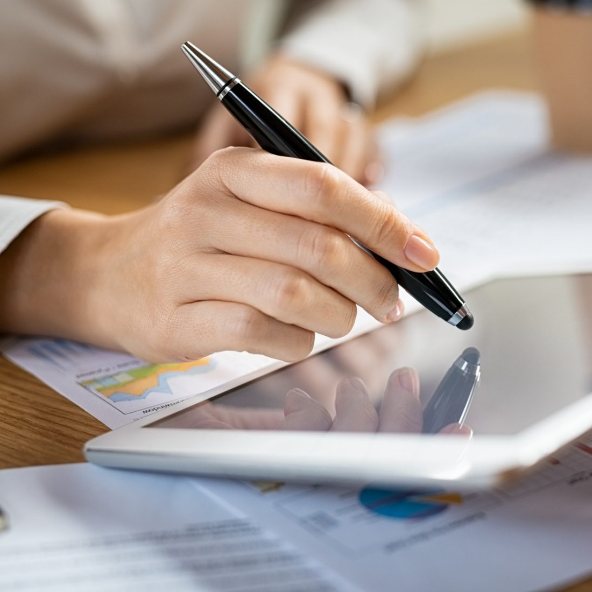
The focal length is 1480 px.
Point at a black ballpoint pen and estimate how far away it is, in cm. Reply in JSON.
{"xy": [306, 151], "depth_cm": 54.9}
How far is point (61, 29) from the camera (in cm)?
83.8
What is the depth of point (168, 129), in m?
0.960
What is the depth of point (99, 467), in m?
0.512
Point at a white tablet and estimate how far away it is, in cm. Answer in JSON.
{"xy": [463, 381], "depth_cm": 51.3}
